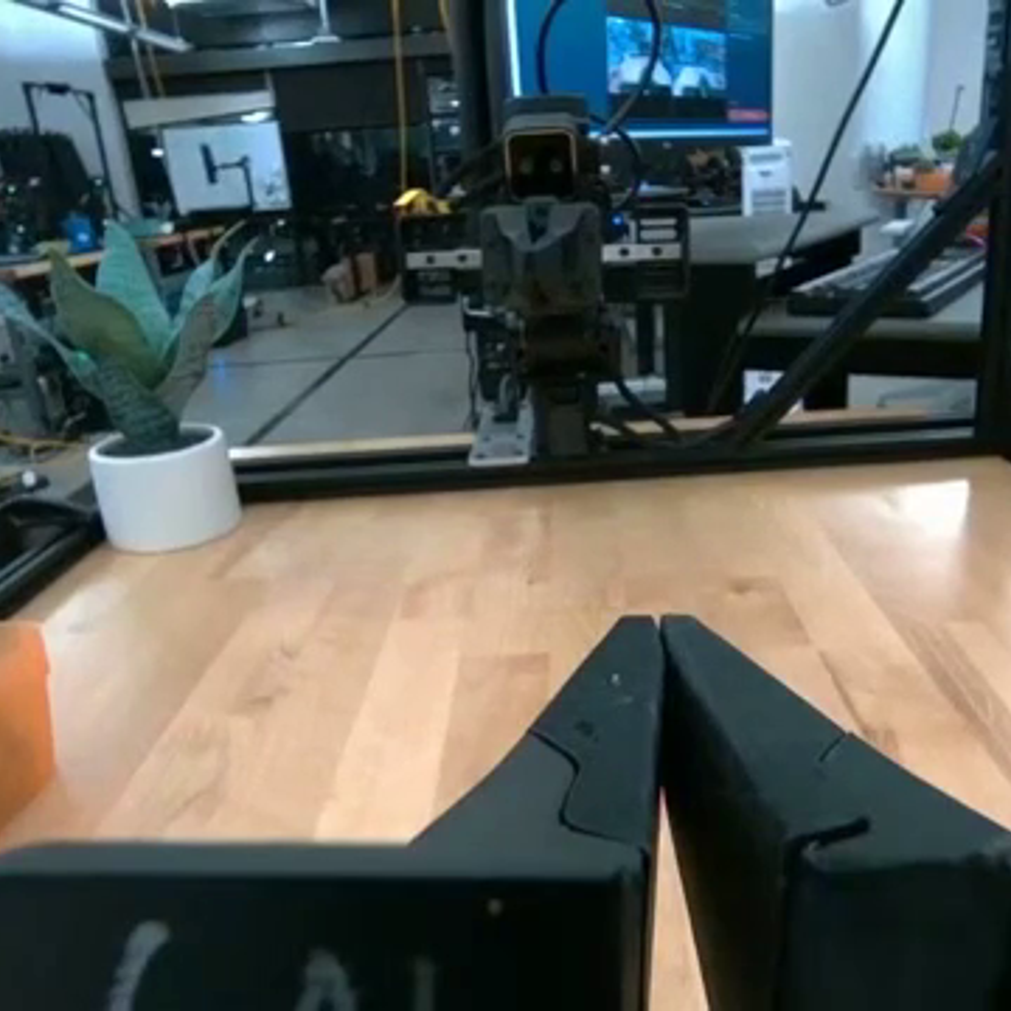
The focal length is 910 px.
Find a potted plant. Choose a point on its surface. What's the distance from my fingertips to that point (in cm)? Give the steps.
Where the fingertips would meet: pixel (653, 674), depth ~ 11.0 cm
Potted plant: pixel (133, 349), depth ~ 64.6 cm
Forward = object depth - fingertip depth = 64.6 - 11.0 = 53.6 cm
Right of the fingertips ~ -32.1 cm
Down from the fingertips ~ -13.7 cm
Total distance = sqrt(forward**2 + right**2 + down**2) = sqrt(53.6**2 + (-32.1)**2 + (-13.7)**2) = 64.0 cm
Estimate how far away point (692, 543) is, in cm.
63.4
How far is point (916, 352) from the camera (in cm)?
97.1
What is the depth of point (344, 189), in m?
5.924
